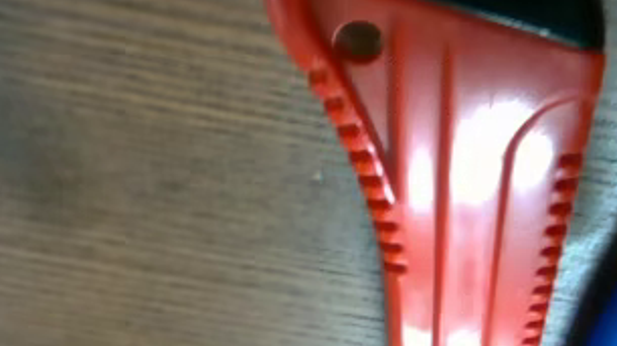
Input: Point (367, 27) is how far from point (227, 166)?
a: 8 centimetres
b: 4 centimetres
Output: b
Input: Point (367, 27) or point (563, 264), which one's closer?
a: point (367, 27)
b: point (563, 264)
Output: a
Input: Checking: how far is point (146, 221) from my camera right now?
a: 11 centimetres
b: 2 centimetres
c: 5 centimetres
d: 1 centimetre
Output: a
Input: I need to know if point (227, 166) is closer than 5.6 centimetres to the camera.
a: No
b: Yes
Output: a
Input: Compute the norm of the vector from point (563, 264) to point (454, 96).
a: 2 centimetres
b: 5 centimetres
Output: b
